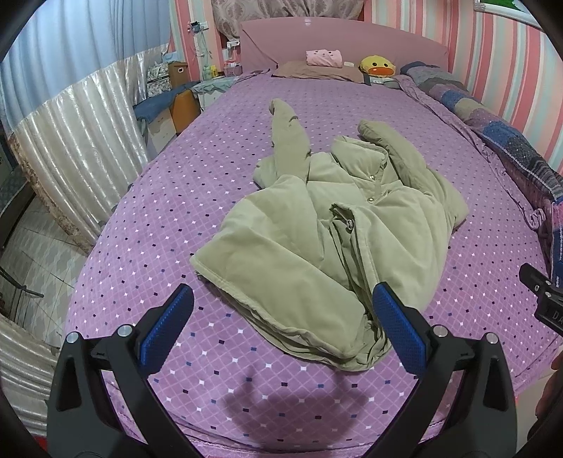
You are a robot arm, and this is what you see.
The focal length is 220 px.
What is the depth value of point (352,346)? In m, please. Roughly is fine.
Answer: Around 0.22 m.
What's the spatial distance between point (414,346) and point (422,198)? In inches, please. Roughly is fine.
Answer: Around 13 in.
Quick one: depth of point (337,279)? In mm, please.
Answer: Around 307 mm.
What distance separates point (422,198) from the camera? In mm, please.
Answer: Around 316 mm.
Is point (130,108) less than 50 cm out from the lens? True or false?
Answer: False.
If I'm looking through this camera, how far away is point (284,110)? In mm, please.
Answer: Around 602 mm.
